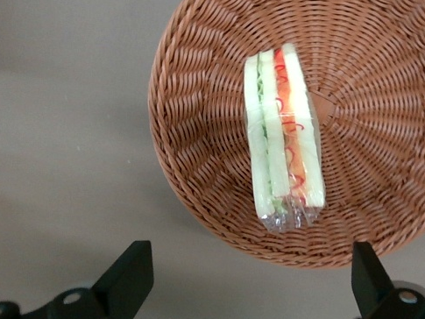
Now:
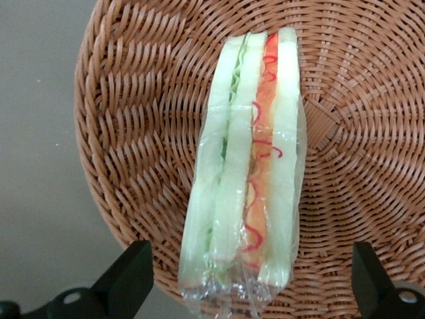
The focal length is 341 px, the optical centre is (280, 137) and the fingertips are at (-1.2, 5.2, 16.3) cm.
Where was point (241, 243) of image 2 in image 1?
[291, 184]
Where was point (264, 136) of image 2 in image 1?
[289, 118]
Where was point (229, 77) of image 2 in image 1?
[254, 85]
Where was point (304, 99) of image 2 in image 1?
[308, 90]
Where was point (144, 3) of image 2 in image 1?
[186, 46]
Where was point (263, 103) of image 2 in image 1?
[283, 97]
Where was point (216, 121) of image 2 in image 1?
[254, 115]
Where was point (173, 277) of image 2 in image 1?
[239, 236]
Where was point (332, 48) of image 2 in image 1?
[321, 51]
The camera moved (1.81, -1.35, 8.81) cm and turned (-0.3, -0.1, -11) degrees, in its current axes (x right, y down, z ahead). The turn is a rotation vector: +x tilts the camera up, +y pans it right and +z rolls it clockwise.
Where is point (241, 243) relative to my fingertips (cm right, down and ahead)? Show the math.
In image 1: (291, 184)
Lens distortion: small
Corrected for the turn = (291, 184) rotated by (0.3, 0.1, 11) degrees = (283, 183)
Disparity in y = 183 - 243 = -60 px
Pixels from centre = 183 - 137 = 46 px
Depth = (focal length * move down - pixels from centre * move ahead) / disparity = (341 * (-1.35) - 46 * 8.81) / (-60) = (-460.35 - 405.26) / (-60) = -865.61 / (-60) = 14.4 cm
Right of the camera = (x - centre x) * depth / focal length = (241 - 280) * 14.4 / 341 = -1.6 cm
Down from the camera = (y - centre y) * depth / focal length = (243 - 137) * 14.4 / 341 = 4.5 cm
From the fingertips = (right, down, depth) - fingertips = (-1.6, 4.5, 14.4) - (-1.2, 5.2, 16.3) = (-0.4, -0.7, -1.9) cm
Between the fingers? maybe
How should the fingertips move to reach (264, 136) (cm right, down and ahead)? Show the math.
In image 1: (289, 118)
Lens distortion: small
Corrected for the turn = (289, 118) rotated by (0.3, 0.1, 11) degrees = (293, 118)
Disparity in x = 293 - 264 = 29 px
Pixels from centre = 293 - 280 = 13 px
Depth = (focal length * move right - pixels from centre * move ahead) / disparity = (341 * 1.81 - 13 * 8.81) / 29 = (617.21 - 114.53) / 29 = 502.68 / 29 = 17.3 cm
Right of the camera = (x - centre x) * depth / focal length = (264 - 280) * 17.3 / 341 = -0.8 cm
Down from the camera = (y - centre y) * depth / focal length = (136 - 137) * 17.3 / 341 = -0.1 cm
From the fingertips = (right, down, depth) - fingertips = (-0.8, -0.1, 17.3) - (-1.2, 5.2, 16.3) = (0.4, -5.3, 1.0) cm
Between the fingers? no
